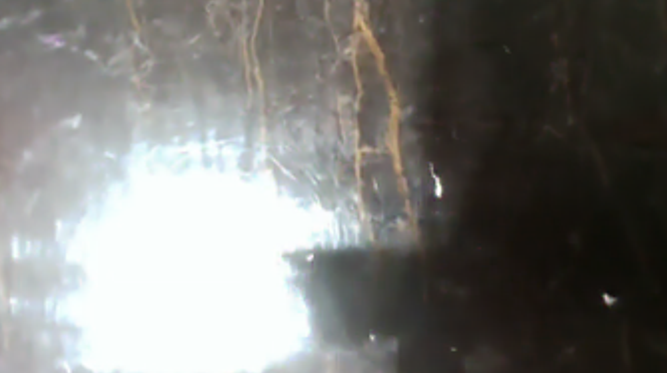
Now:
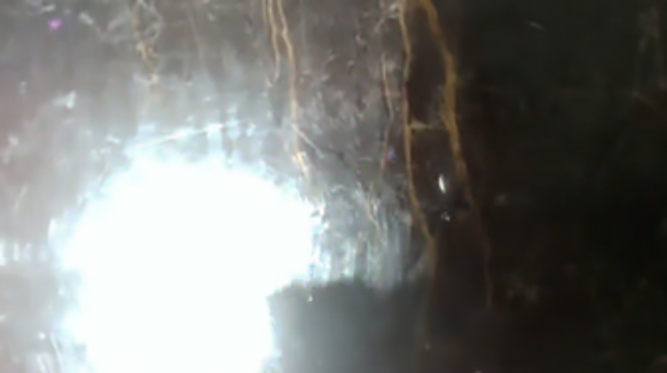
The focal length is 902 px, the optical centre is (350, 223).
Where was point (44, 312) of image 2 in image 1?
[50, 298]
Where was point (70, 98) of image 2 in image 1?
[76, 120]
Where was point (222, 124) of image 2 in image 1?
[203, 145]
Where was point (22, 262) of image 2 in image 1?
[33, 256]
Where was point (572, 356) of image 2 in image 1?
[492, 345]
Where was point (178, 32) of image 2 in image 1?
[167, 68]
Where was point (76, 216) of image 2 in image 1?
[79, 219]
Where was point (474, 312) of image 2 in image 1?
[410, 307]
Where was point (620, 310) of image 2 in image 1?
[533, 308]
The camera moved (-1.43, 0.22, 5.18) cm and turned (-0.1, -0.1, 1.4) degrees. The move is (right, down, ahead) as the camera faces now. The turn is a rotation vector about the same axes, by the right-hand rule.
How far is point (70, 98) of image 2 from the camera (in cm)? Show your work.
Match in image 1: (76, 120)
Lens distortion: small
With the camera's turn undone = (76, 120) rotated by (0.1, 0.1, -1.4) degrees = (75, 125)
Disparity in y = 125 - 98 = 27 px
Pixels from centre = 125 - 223 = -98 px
Depth = (focal length * move down - pixels from centre * move ahead) / disparity = (902 * 0.22 - (-98) * 5.18) / 27 = (198.44 - (-507.64)) / 27 = 706.08 / 27 = 26.2 cm
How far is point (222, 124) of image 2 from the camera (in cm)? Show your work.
Match in image 1: (203, 145)
Lens distortion: small
With the camera's turn undone = (203, 145) rotated by (0.1, 0.1, -1.4) degrees = (203, 147)
Disparity in y = 147 - 124 = 23 px
Pixels from centre = 147 - 223 = -76 px
Depth = (focal length * move down - pixels from centre * move ahead) / disparity = (902 * 0.22 - (-76) * 5.18) / 23 = (198.44 - (-393.68)) / 23 = 592.12 / 23 = 25.7 cm
